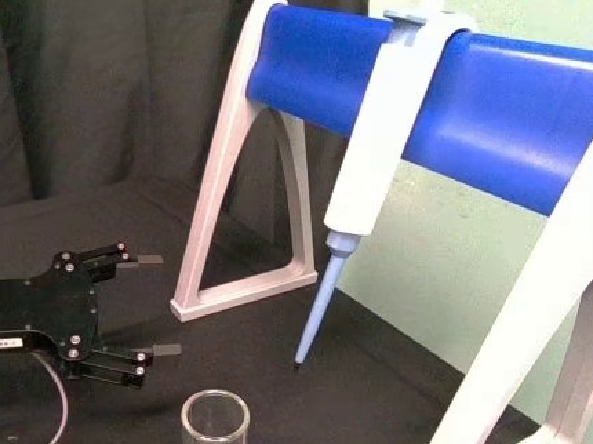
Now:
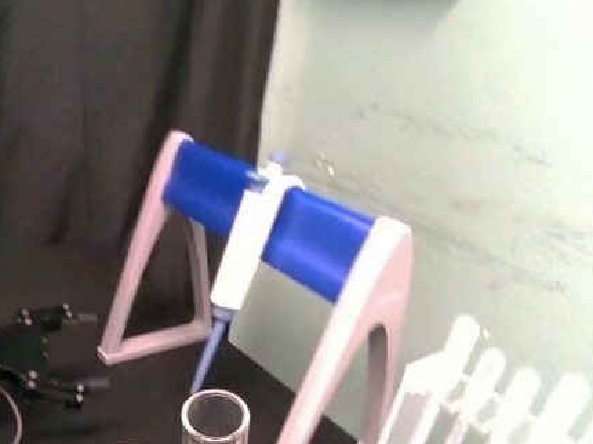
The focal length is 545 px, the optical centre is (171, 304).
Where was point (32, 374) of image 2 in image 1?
[74, 340]
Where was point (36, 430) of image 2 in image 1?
[92, 412]
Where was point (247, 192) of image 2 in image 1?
[385, 46]
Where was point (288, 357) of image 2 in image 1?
[404, 305]
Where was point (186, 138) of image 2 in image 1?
[279, 1]
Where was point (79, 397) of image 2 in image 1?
[139, 370]
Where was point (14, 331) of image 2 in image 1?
[50, 282]
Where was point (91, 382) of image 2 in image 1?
[157, 348]
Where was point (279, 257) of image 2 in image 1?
[435, 149]
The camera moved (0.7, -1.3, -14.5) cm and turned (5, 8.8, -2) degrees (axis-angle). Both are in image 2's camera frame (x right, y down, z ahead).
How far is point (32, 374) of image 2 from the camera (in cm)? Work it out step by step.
Match in image 1: (74, 340)
Lens distortion: small
Without the rotation = (74, 340) rotated by (-5, -8.8, 2) degrees = (-19, 386)
Parallax in x = -19 - 32 = -51 px
Pixels from centre = -19 - 171 = -190 px
Depth = (focal length · move right - pixels from centre · move ahead) / parallax = (545 · 0.7 - (-190) · (-14.5)) / (-51) = (381.5 - 2755) / (-51) = -2373.5 / (-51) = 46.5 cm
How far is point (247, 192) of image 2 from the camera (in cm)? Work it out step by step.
Match in image 1: (385, 46)
Lens distortion: small
Without the rotation = (385, 46) rotated by (-5, -8.8, 2) degrees = (295, 118)
Parallax in y = 118 - 192 = -74 px
Pixels from centre = 118 - 304 = -186 px
Depth = (focal length · move down - pixels from centre · move ahead) / parallax = (545 · (-1.3) - (-186) · (-14.5)) / (-74) = (-708.5 - 2697) / (-74) = -3405.5 / (-74) = 46.0 cm
